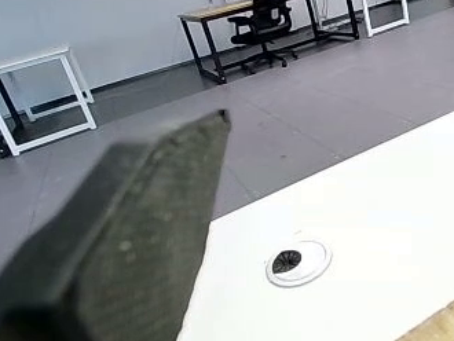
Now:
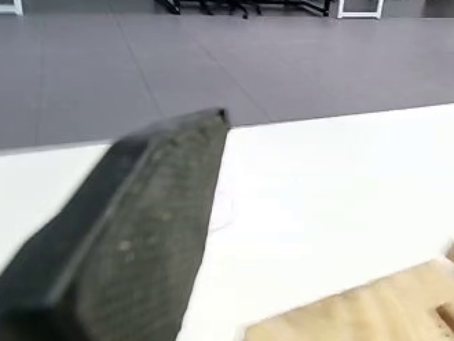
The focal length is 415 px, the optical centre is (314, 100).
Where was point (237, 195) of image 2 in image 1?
[327, 240]
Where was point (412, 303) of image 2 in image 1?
out of view
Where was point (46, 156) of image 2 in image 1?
hidden
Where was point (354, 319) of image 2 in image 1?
out of view
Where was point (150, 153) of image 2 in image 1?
on the gripper
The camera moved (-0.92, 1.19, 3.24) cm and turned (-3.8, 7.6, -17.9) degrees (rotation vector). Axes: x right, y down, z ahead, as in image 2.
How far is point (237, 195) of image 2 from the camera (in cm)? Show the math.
In image 1: (327, 240)
Lens distortion: small
Corrected for the turn = (327, 240) rotated by (3.8, -7.6, 17.9) degrees = (234, 201)
Shift in y = 201 - 195 = 6 px, too small to triangulate
Estimated depth ~ 38.5 cm
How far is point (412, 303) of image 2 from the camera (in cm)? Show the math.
In image 1: out of view, so can't triangulate
Estimated depth ~ 25.7 cm
